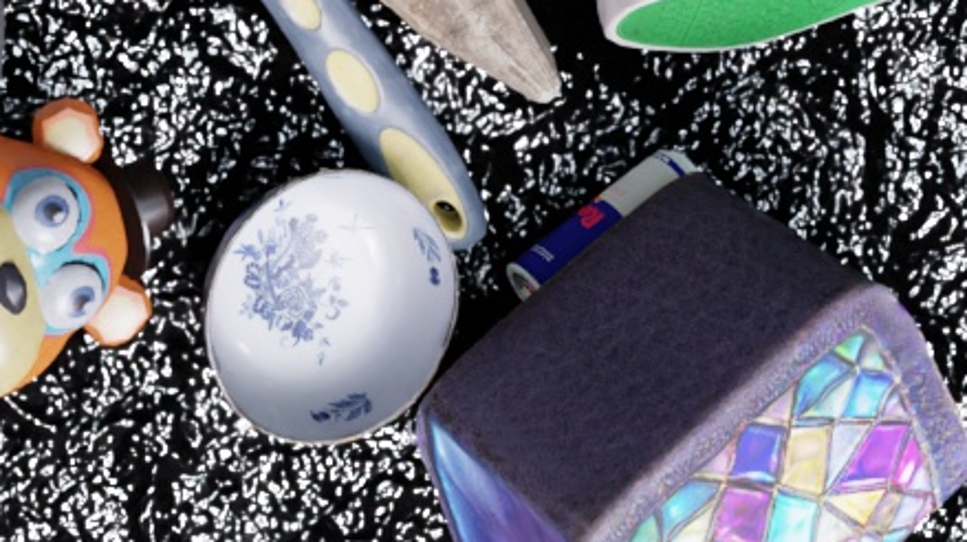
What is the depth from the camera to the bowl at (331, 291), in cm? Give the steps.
Opposite edges: (331, 170), (331, 444)
True size parallel to the image plane ≈ 11.4 cm
Size in pixels = 444 - 170 = 274 px
Focal length ≈ 2020 px
Distance from the camera = focal length · true size / size in pixels = 2020 · 11.4 / 274 = 84.0 cm
